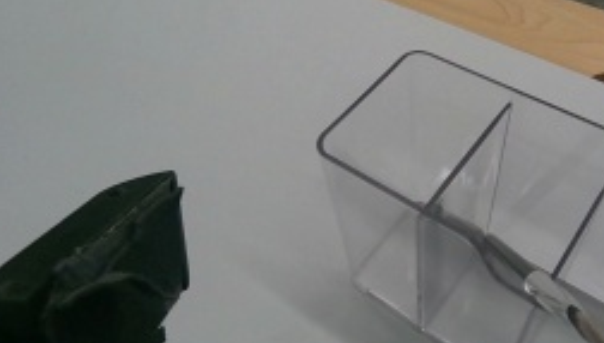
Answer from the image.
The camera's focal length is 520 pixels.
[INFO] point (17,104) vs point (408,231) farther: Point (17,104)
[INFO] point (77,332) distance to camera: 6.7 cm
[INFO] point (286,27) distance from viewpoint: 38.5 cm
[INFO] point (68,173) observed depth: 33.2 cm
